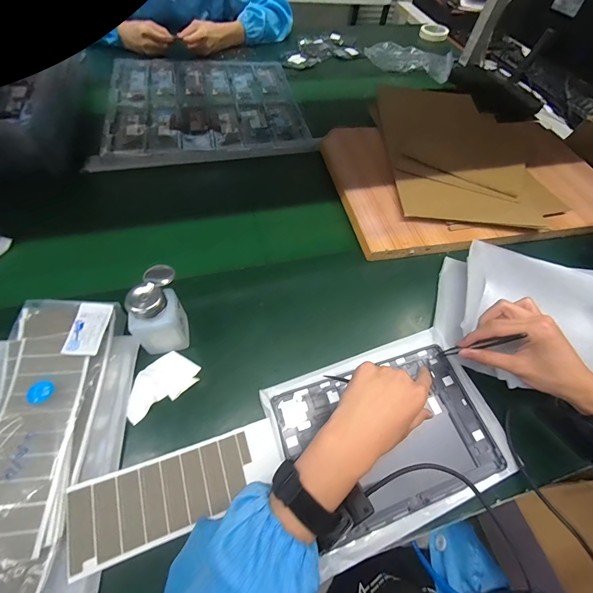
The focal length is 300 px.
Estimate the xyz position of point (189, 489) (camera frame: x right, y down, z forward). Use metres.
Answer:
(-0.120, 0.216, 0.336)

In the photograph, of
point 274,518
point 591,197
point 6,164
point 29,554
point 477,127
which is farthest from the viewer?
point 477,127

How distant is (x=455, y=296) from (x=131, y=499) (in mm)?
502

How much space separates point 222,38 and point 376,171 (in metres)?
0.712

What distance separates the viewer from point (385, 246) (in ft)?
1.655

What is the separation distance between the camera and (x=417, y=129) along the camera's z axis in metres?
0.775

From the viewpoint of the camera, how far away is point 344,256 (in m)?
0.516

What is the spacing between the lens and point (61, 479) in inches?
12.25

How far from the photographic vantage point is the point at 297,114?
2.424 feet

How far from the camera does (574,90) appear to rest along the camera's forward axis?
926mm

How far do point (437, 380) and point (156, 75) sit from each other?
978 mm

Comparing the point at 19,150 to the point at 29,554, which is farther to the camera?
the point at 19,150

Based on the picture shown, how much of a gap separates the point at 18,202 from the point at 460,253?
0.828 metres

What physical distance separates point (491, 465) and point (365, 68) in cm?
108.0

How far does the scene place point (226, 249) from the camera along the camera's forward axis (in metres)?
0.536

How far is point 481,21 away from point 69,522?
146.5 centimetres

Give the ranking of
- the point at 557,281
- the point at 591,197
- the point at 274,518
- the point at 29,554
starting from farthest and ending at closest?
the point at 591,197, the point at 557,281, the point at 29,554, the point at 274,518

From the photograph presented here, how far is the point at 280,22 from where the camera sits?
96.5cm

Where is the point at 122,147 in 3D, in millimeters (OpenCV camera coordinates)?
(-354, -305, 615)

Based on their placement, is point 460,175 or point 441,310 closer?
point 441,310

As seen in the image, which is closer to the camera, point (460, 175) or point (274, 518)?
point (274, 518)

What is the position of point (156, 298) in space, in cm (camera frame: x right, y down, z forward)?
(-15.7, 0.2, 33.8)

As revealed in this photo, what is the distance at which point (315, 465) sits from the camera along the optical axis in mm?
263
